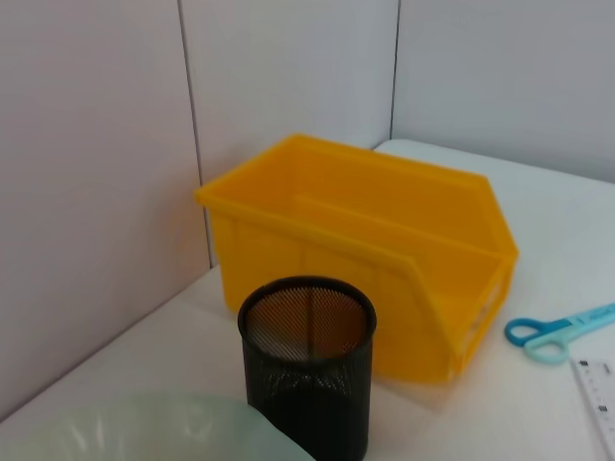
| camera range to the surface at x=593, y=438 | 0.402 m |
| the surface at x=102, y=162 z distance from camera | 0.438 m |
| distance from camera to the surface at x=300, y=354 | 0.416 m |
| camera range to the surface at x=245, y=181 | 0.493 m |
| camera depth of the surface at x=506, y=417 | 0.420 m |
